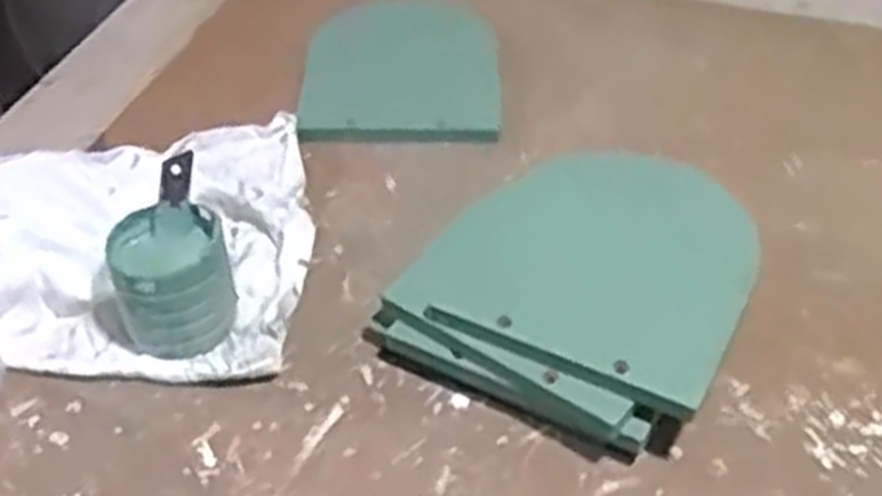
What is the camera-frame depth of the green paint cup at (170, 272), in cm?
59.9
